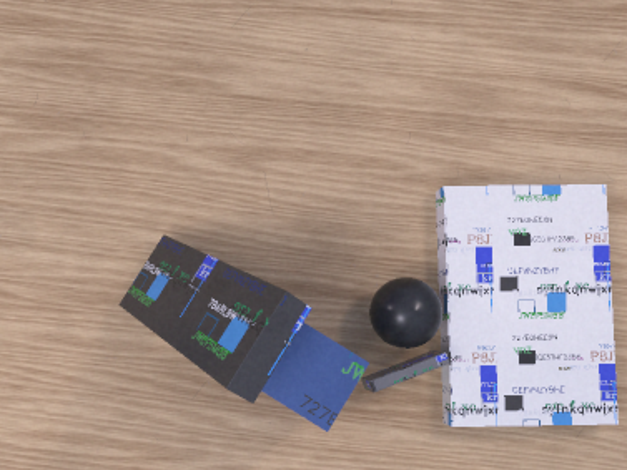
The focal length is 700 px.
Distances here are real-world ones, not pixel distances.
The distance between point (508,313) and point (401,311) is 10 cm.
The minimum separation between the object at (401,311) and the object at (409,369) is 1 cm.
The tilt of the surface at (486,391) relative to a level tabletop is 0°.
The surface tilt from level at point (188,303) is 55°.
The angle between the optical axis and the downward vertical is 10°.
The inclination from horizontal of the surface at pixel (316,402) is 0°.
